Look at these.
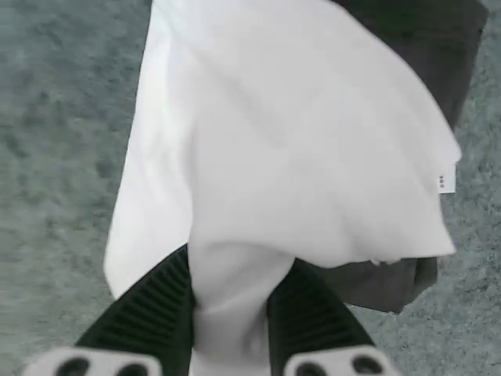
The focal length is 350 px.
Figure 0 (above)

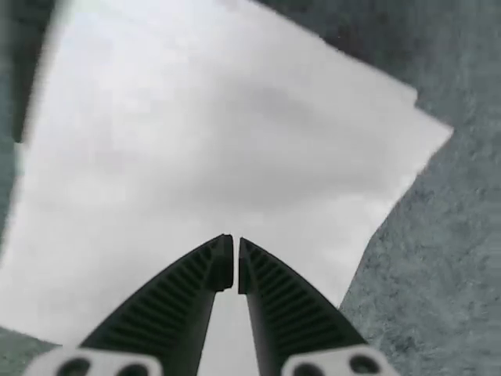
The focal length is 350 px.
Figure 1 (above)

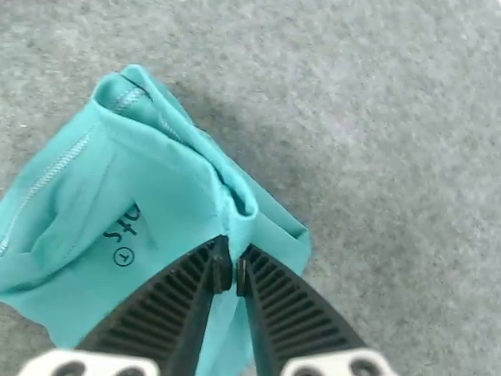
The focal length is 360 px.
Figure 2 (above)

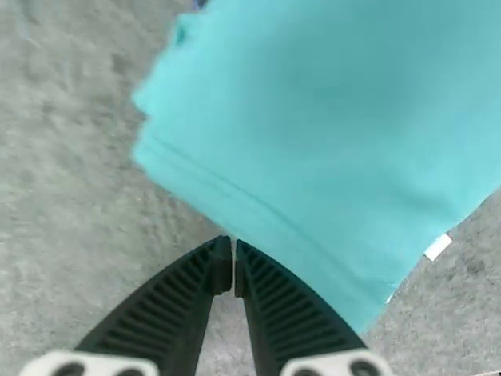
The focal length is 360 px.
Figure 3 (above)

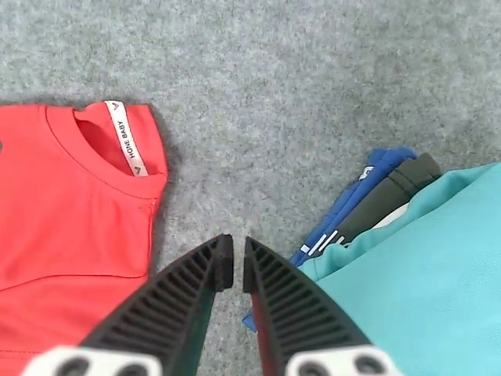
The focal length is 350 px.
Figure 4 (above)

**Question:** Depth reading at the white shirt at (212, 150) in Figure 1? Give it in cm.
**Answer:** 18.6

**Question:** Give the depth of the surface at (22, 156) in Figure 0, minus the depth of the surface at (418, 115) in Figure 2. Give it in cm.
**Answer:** -4.3

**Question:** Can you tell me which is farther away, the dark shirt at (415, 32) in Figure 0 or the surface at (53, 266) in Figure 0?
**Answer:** surface at (53, 266) in Figure 0

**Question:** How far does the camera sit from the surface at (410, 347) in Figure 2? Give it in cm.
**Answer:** 25.0

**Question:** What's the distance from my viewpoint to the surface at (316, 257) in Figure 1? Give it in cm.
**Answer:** 20.8

